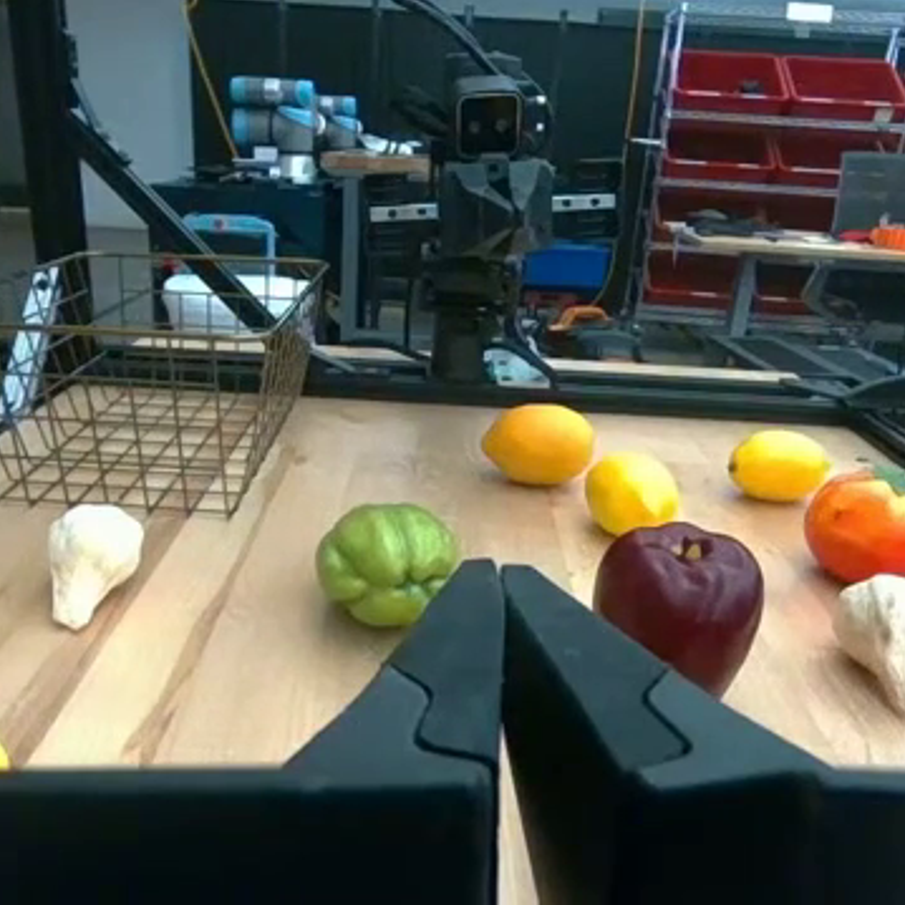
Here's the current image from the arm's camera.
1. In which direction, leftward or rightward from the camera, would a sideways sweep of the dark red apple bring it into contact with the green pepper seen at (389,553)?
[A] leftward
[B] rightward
A
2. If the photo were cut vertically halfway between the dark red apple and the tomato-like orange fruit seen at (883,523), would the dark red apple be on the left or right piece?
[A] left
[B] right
A
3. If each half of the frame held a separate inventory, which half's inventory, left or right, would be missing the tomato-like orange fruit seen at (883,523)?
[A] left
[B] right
A
